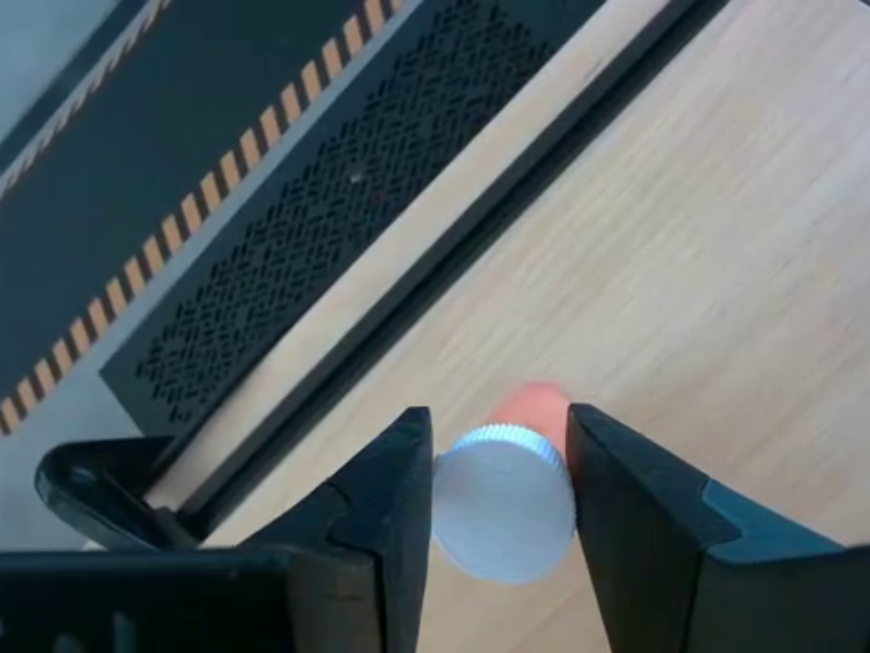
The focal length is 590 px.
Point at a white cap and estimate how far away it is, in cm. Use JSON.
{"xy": [502, 490], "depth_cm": 10.2}
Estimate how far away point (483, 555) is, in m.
0.103
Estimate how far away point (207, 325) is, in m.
0.579
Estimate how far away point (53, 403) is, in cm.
137.6
